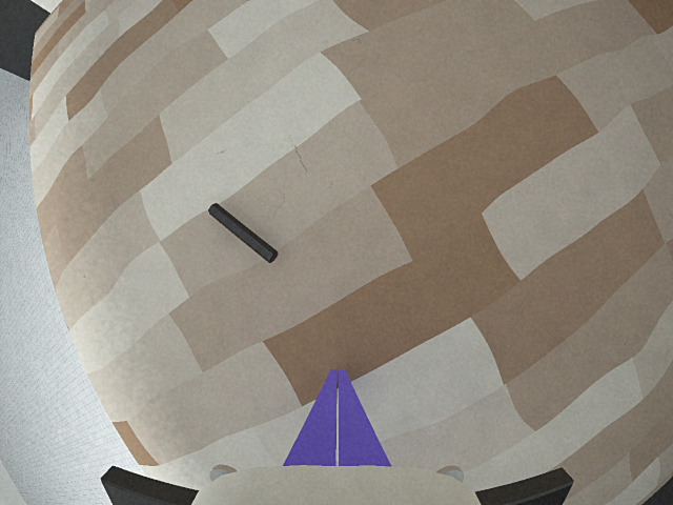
Seen from the camera, the spot at (142, 188) lies at a depth of 14.0 cm.
The straight-line distance between the spot at (216, 426) and the spot at (207, 274) is 7.7 cm.
Measured from the camera, the spot at (324, 214) is 12.5 cm away.
The spot at (216, 426) is at a depth of 13.2 cm.
The spot at (142, 188) lies at a distance from the spot at (655, 392) of about 30.0 cm.
The spot at (207, 274) lies at roughly 13.3 cm from the camera.
